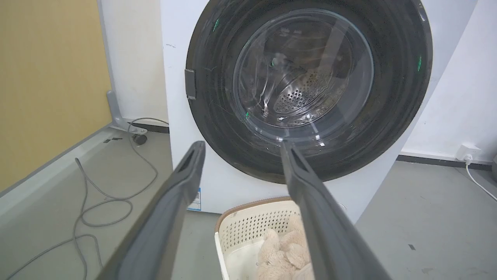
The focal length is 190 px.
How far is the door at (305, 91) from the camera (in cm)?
38.4
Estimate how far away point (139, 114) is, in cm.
106.7
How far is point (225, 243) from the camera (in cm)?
53.3
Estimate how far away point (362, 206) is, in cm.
59.3
